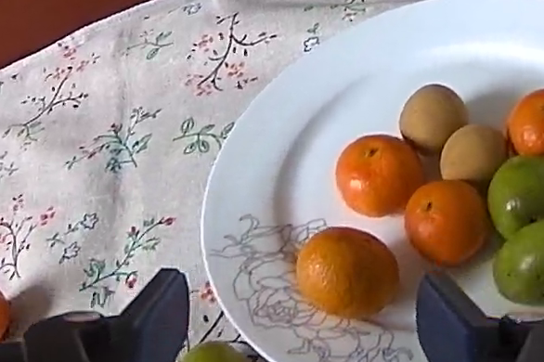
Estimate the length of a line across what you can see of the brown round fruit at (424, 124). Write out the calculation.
Physical size ≈ 2.8 cm
Edge pixels: (409, 142), (454, 91)
Size in the image = sqrt((454 - 409)^2 + (142 - 91)^2) = 68 px
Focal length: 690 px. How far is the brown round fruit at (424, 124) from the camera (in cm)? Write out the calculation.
Depth = focal length * physical size / size in the image = 690 * 2.8 / 68 = 28.4 cm
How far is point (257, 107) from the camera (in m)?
0.330
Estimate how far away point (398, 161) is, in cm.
25.9
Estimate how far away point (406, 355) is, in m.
0.219
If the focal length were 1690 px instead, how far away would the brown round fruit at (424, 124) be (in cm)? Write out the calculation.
Depth = focal length * physical size / size in the image = 1690 * 2.8 / 68 = 69.6 cm
